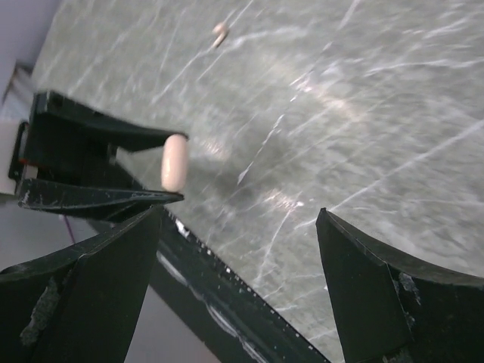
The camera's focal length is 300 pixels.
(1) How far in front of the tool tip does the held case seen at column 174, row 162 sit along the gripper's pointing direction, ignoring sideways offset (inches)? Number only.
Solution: 3.8
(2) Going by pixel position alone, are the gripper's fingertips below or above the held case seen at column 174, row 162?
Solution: below
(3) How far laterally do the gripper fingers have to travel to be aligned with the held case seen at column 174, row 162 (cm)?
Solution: left: 6.0
